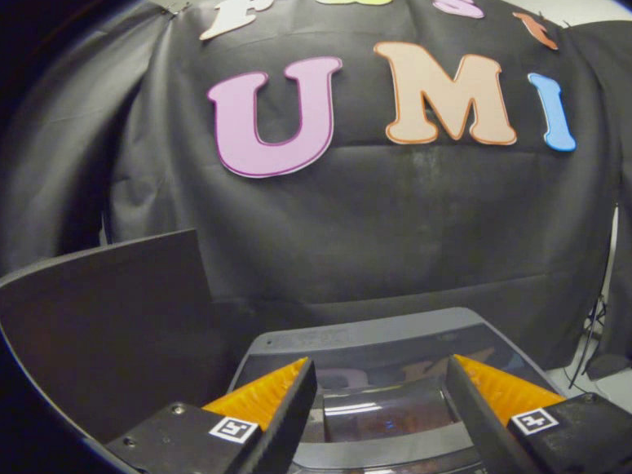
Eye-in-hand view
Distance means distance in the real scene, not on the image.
[request] Judging from the image, how far is the spot at column 508, row 277 from the spot at column 539, row 295? Answer in a sentence.
[reply] The distance separating the spot at column 508, row 277 and the spot at column 539, row 295 is roughly 12.9 cm.
[request] Judging from the image, how far is the spot at column 220, row 253 from the spot at column 391, row 238? Answer in a sentence.
[reply] The distance separating the spot at column 220, row 253 and the spot at column 391, row 238 is roughly 32.4 cm.
[request] Judging from the image, how far is the spot at column 423, row 175 from the spot at column 292, row 145? Answer in a sentence.
[reply] The distance separating the spot at column 423, row 175 and the spot at column 292, row 145 is roughly 23.8 cm.
[request] Estimate the distance from the camera to the spot at column 423, row 175. Answer in a sentence.
[reply] The camera sees the spot at column 423, row 175 at a depth of 43.2 cm.
